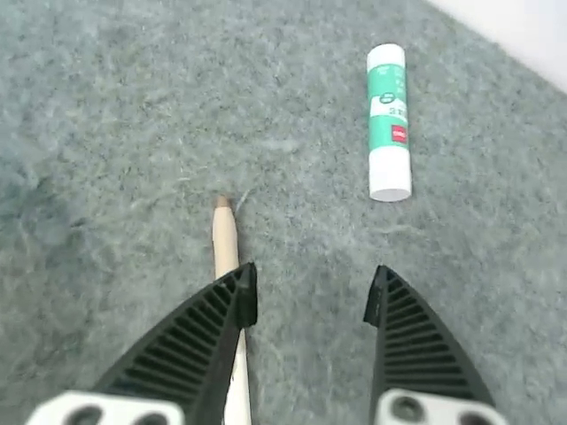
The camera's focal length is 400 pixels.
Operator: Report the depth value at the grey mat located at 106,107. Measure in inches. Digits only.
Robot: 7.9
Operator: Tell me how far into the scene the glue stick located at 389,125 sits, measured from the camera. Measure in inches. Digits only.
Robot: 8.0
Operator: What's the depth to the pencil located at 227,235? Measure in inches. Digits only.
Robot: 7.2
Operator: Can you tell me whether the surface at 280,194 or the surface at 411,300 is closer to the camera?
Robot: surface at 411,300
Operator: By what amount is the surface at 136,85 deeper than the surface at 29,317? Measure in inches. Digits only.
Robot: 1.5
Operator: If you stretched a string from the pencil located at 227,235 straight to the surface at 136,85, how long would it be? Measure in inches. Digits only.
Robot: 3.7
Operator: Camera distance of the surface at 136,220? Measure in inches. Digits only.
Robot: 7.3
